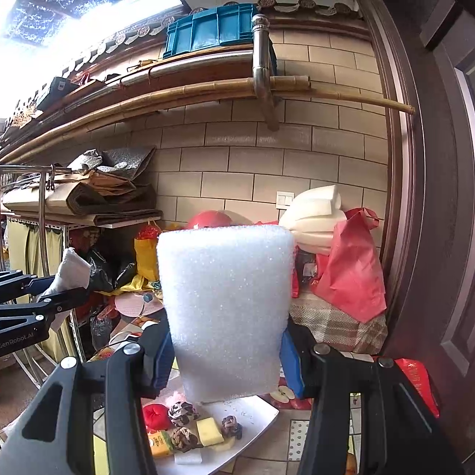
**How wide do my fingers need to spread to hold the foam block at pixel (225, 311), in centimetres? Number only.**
4.8

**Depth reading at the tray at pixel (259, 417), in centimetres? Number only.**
41.6

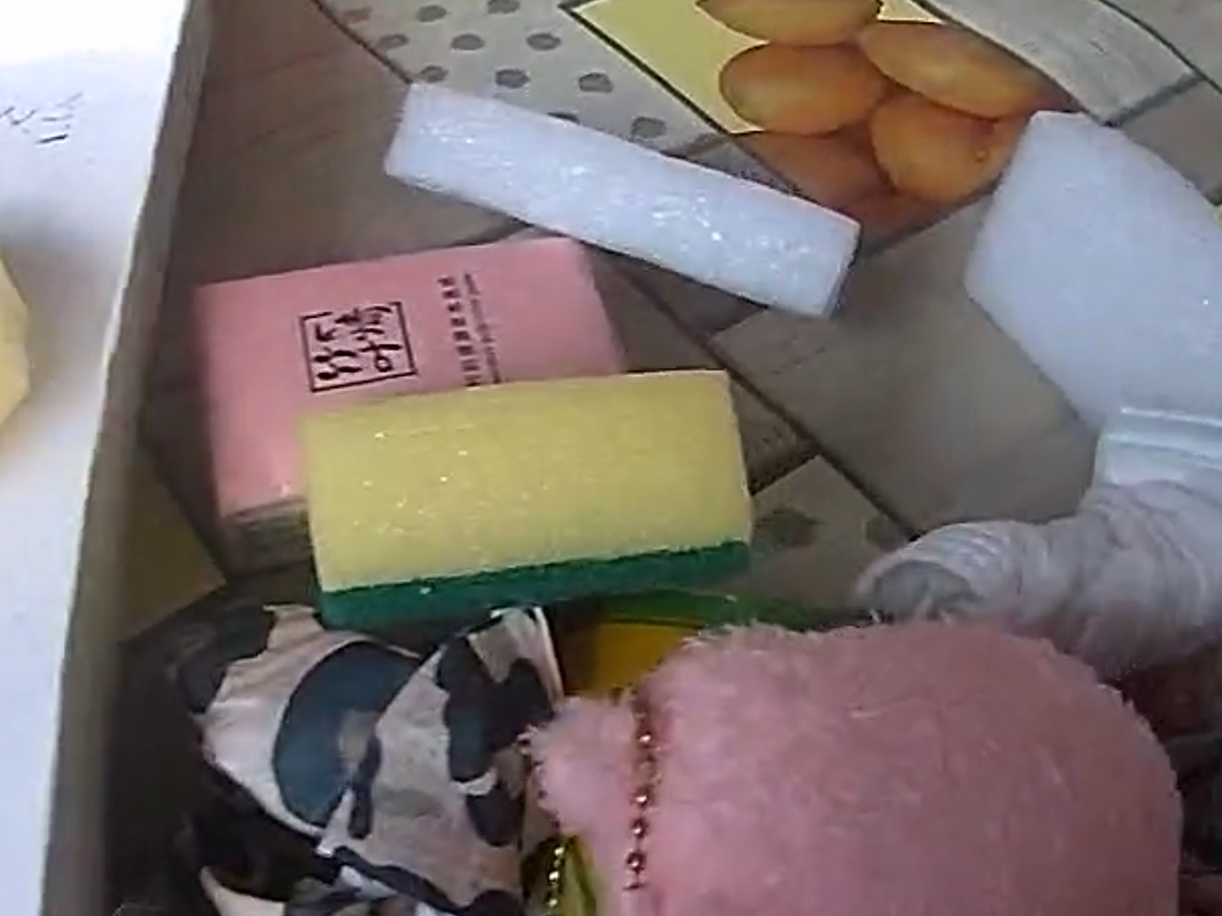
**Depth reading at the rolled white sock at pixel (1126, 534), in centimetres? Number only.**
19.5

